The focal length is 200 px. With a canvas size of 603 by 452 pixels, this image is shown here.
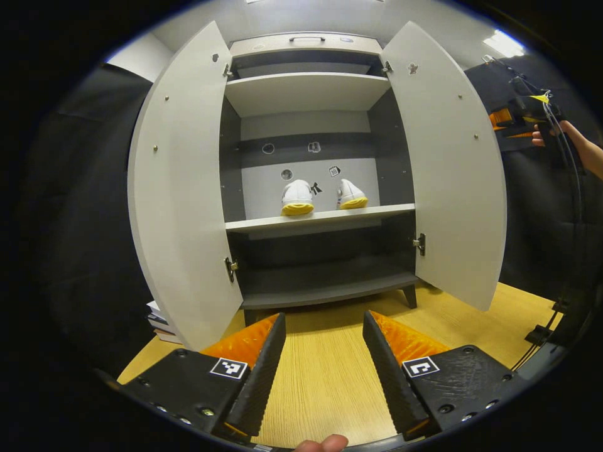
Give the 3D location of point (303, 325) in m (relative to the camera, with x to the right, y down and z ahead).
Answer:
(-0.004, 0.311, 0.492)

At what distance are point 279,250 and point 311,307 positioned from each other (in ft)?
0.807

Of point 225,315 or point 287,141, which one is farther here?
point 287,141

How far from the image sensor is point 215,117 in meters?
0.380

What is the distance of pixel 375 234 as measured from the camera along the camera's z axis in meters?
0.706

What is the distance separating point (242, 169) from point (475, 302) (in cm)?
78.2

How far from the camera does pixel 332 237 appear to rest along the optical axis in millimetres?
698

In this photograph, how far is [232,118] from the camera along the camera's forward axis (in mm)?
526

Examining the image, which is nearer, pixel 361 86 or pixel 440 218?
pixel 440 218

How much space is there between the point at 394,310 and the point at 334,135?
2.273 feet

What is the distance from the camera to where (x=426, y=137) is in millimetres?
336

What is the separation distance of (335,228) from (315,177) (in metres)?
0.212

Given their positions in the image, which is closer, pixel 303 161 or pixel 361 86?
pixel 361 86

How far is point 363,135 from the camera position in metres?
0.659

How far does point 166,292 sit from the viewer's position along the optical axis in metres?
0.195

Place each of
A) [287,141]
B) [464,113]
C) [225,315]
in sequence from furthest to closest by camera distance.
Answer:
[287,141] → [225,315] → [464,113]

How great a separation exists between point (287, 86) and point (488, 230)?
647 mm

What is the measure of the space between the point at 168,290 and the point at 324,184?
1.975 ft

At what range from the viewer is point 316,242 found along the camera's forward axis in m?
0.697

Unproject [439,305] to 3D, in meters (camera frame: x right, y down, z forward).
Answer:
(0.394, 0.267, 0.441)

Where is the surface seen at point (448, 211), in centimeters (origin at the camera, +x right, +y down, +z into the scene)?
(28.7, -3.5, 31.7)

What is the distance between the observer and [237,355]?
0.086 meters

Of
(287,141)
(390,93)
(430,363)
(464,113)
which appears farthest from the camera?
(287,141)
